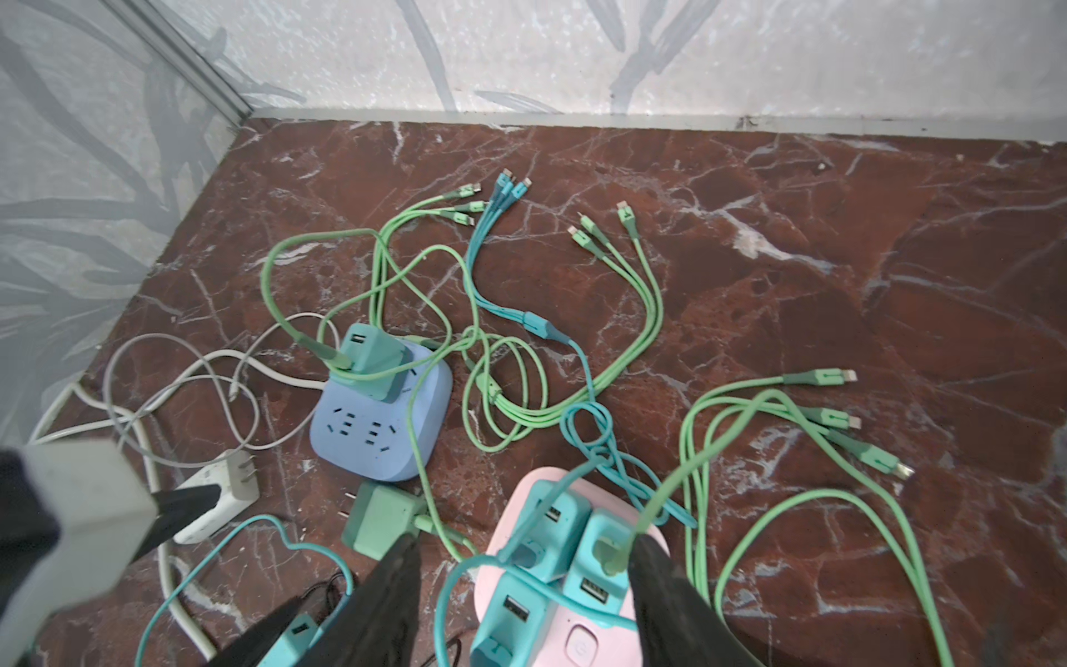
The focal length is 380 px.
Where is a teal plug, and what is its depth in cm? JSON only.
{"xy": [546, 549], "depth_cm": 17.9}
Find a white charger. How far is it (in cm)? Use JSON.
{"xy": [231, 473], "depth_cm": 31.3}
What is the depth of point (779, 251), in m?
0.275
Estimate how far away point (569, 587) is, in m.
0.173
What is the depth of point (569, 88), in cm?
38.5
